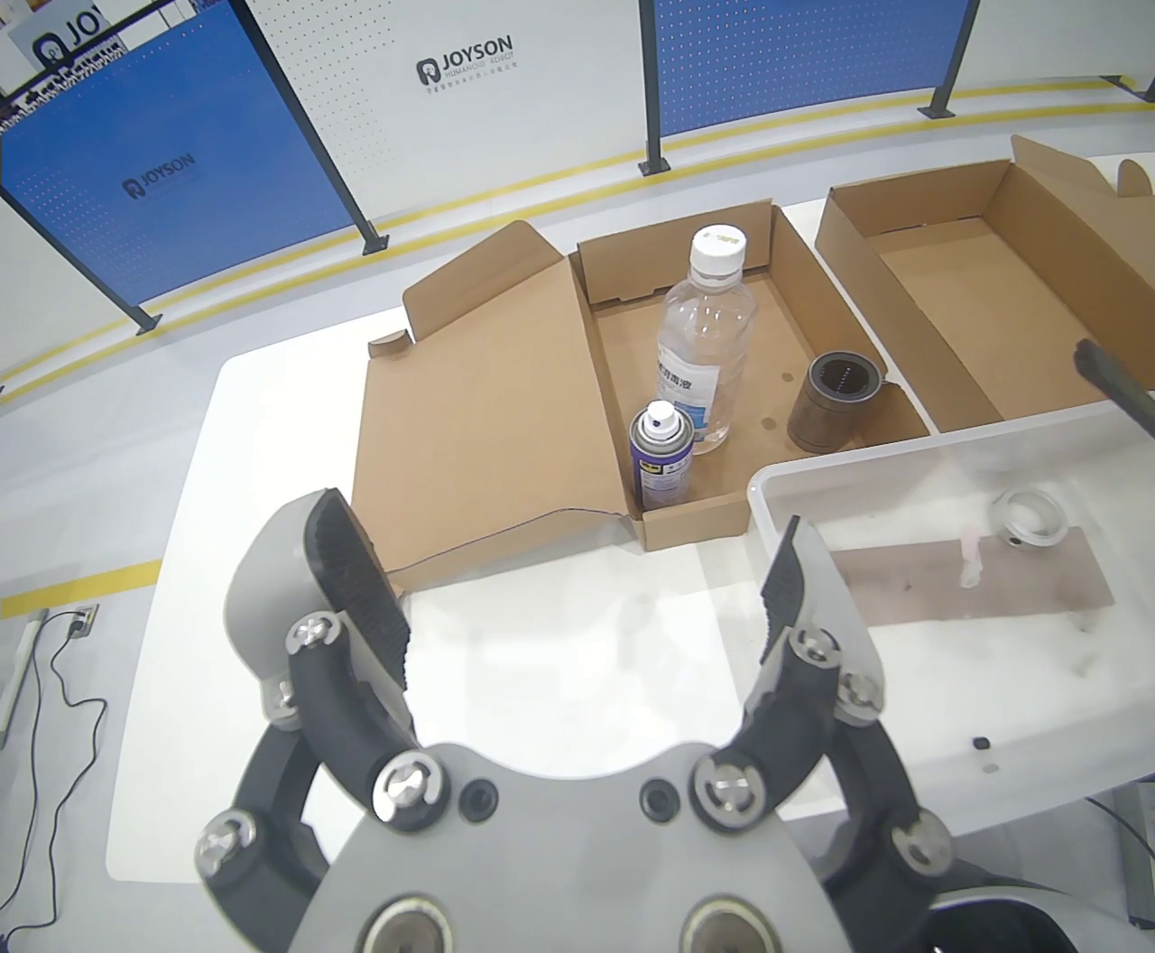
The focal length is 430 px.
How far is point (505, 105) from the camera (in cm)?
186.5
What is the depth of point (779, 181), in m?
1.891
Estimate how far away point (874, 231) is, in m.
0.464
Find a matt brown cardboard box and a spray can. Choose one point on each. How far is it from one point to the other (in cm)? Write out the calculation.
Matt brown cardboard box: pixel (494, 448), depth ≈ 38.2 cm
Spray can: pixel (660, 431), depth ≈ 28.2 cm
Offset across the image ≈ 12.4 cm
Depth offset = 38.2 − 28.2 = 10.0 cm
Distance = √(offset across the image² + depth offset²) = √(12.4² + 10.0²) = 15.9 cm
